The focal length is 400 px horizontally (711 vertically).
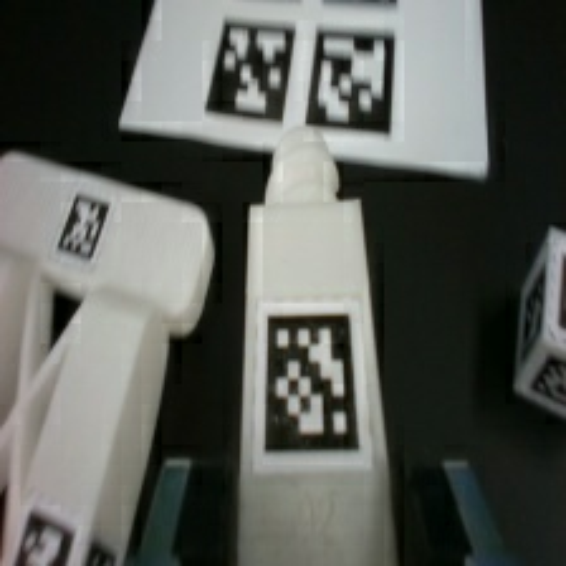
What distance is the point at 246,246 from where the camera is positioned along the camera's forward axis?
0.683 ft

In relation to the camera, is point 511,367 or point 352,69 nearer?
point 511,367

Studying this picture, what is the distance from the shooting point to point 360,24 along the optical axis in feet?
0.820

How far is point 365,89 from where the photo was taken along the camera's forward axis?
0.233m

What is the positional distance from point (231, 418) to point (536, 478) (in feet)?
0.424

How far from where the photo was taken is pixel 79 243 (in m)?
0.194

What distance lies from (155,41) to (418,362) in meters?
0.199

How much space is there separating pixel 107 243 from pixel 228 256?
5.8 centimetres

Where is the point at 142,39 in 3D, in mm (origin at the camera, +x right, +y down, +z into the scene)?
(-95, -89, 264)

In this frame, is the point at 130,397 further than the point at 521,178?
No

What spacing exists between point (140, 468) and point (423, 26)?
8.27 inches

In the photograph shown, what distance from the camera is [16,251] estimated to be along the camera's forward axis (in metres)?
0.194

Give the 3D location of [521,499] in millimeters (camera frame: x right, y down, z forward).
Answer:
(95, 50, 162)

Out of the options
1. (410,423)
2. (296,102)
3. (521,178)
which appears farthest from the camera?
(296,102)

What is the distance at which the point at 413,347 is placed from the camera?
184 millimetres

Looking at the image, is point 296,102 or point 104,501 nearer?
point 104,501

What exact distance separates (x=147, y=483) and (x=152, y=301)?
4.5cm

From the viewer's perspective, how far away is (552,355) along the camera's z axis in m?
0.153

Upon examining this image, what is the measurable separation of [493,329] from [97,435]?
0.171 m

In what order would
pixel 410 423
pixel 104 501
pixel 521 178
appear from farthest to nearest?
pixel 521 178
pixel 410 423
pixel 104 501

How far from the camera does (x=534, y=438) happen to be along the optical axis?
0.168 metres

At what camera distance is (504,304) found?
0.612ft

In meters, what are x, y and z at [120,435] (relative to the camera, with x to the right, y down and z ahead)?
(-0.066, 0.035, 0.157)
